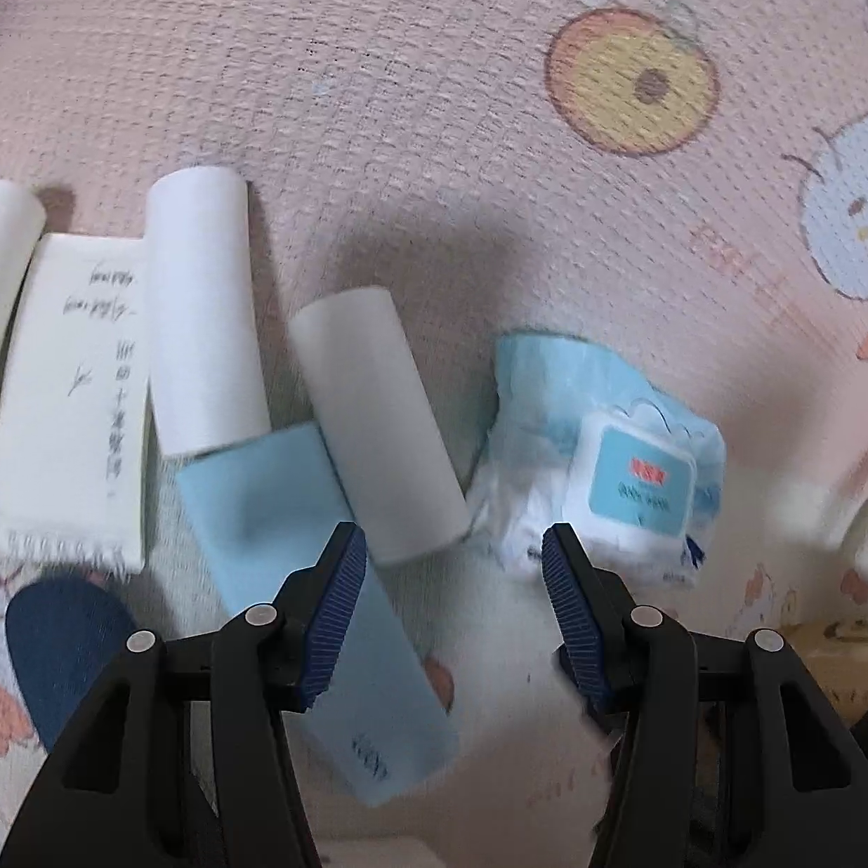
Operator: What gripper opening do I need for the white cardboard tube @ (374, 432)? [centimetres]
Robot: Something like 3.7 cm.
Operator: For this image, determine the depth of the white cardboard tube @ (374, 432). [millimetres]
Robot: Close to 136 mm.
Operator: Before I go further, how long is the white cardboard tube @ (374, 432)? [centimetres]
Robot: I'd put the white cardboard tube @ (374, 432) at 9.3 cm.
